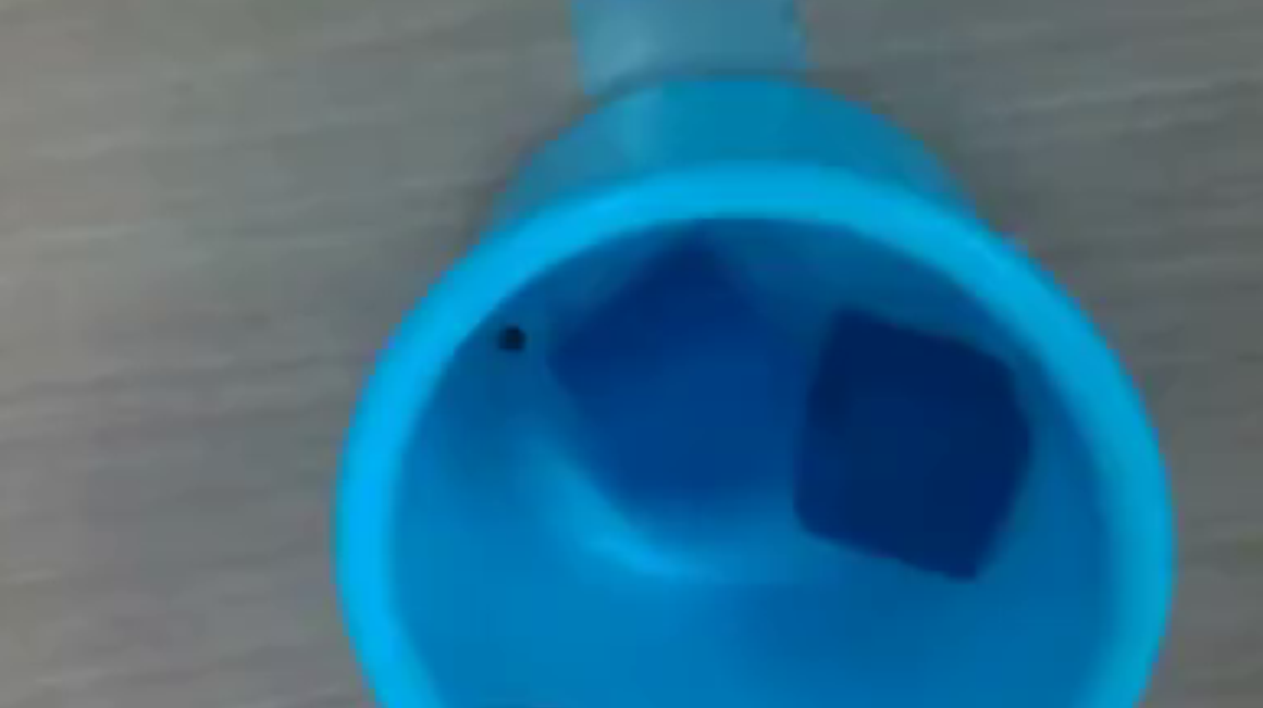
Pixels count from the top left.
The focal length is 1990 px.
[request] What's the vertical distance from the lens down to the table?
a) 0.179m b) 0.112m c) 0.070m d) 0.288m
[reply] d
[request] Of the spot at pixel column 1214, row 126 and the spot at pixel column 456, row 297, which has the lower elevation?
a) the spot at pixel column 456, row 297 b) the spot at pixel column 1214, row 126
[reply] b
